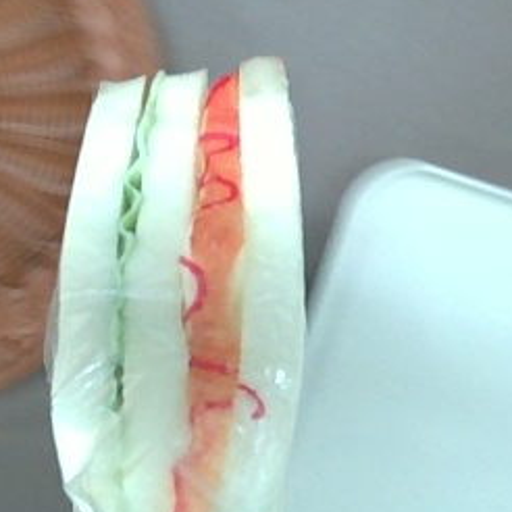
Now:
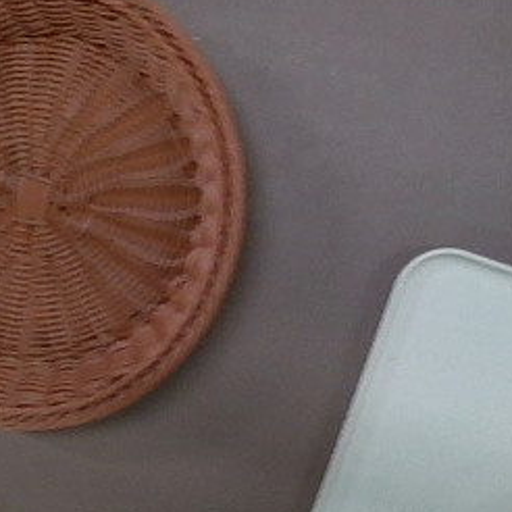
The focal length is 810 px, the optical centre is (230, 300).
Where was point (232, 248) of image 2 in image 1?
hidden
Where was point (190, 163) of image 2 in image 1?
[87, 62]
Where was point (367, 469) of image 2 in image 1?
[317, 424]
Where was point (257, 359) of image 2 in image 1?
hidden
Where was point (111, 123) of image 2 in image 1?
out of view
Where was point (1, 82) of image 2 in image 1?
out of view
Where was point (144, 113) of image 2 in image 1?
out of view
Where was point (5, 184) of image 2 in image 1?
out of view
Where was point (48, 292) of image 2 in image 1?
out of view
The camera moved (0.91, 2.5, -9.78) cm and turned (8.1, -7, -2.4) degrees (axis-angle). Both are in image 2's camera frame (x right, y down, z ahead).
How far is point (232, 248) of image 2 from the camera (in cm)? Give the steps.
Same point in image 1: hidden, so can't triangulate
Estimated depth ≈ 47.8 cm
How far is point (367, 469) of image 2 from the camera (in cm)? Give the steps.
Same point in image 1: (317, 424)
Lens distortion: small
With the camera's turn undone = (317, 424) rotated by (-8.1, 7, 2.4) degrees = (416, 555)
Disparity in y = 555 − 469 = 86 px
Pixels from centre = 555 − 300 = 255 px
Depth = (focal length × move down − pixels from centre × move ahead) ÷ disparity = (810 × 2.5 − 255 × (-9.78)) ÷ 86 = (2025 − (-2493.9)) ÷ 86 = 4518.9 ÷ 86 = 52.5 cm
